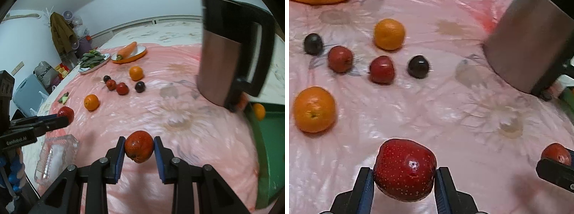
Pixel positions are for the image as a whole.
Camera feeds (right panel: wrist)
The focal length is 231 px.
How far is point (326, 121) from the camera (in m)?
0.208
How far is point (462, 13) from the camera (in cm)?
42.1
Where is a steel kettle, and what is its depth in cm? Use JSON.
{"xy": [547, 22], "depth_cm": 26.2}
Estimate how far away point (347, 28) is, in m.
0.316
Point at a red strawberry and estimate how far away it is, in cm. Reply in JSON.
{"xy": [405, 175], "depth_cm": 11.0}
